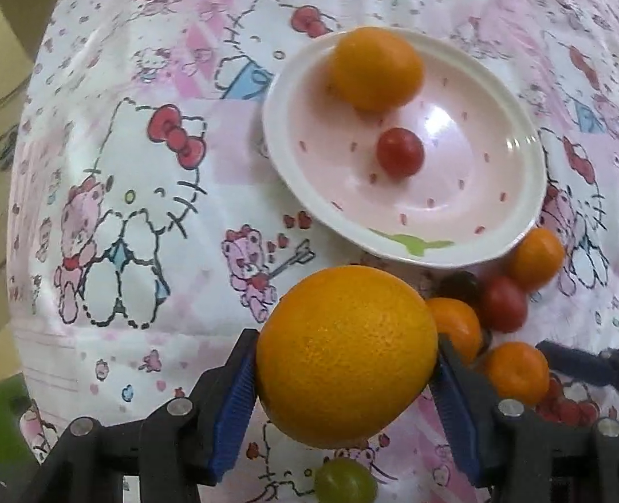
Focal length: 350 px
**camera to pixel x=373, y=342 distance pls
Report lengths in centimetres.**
8.6 cm.

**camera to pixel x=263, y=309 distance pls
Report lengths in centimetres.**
18.2 cm.

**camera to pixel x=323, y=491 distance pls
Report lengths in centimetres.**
14.3 cm.

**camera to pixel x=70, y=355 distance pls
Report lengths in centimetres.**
15.2 cm.

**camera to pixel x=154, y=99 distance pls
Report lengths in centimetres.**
19.5 cm.

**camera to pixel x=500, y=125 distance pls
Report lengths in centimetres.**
23.3 cm.

